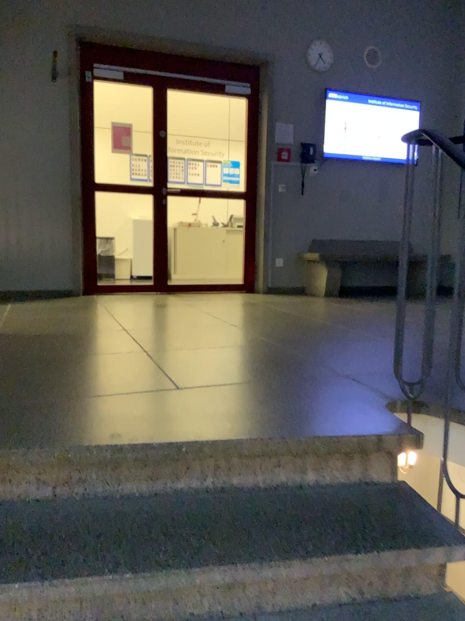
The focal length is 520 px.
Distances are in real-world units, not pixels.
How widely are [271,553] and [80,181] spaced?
4376 millimetres

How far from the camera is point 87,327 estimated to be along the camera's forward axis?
333 cm

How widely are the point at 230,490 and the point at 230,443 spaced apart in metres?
0.14

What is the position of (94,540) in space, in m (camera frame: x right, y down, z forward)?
(-0.33, 0.58, 1.26)

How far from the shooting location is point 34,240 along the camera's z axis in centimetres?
481

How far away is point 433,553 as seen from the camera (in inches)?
50.5

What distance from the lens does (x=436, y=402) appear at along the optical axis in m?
1.69

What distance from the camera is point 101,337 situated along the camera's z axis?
9.79ft

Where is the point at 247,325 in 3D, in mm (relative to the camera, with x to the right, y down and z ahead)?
(105, 145, 3518)

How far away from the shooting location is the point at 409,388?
168 centimetres

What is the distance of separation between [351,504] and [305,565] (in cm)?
30

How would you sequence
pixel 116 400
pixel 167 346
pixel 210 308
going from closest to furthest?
1. pixel 116 400
2. pixel 167 346
3. pixel 210 308

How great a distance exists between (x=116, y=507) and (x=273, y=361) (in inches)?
46.7

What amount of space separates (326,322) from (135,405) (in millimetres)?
2143

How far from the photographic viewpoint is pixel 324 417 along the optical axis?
5.48ft

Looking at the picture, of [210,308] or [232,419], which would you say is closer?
[232,419]

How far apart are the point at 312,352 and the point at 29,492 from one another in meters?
1.61

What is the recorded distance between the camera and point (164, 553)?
1219 mm

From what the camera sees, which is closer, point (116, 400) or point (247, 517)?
point (247, 517)

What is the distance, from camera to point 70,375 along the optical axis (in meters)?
2.13

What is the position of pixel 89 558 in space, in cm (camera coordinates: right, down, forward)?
(-33, 58, 119)

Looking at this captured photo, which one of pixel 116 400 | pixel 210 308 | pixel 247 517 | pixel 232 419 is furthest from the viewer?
pixel 210 308
